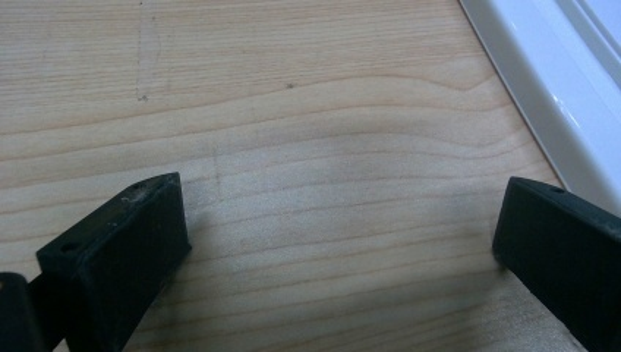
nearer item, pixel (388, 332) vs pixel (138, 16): Pixel (388, 332).
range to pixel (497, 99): 119 millimeters.
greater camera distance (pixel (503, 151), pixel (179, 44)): Pixel (179, 44).
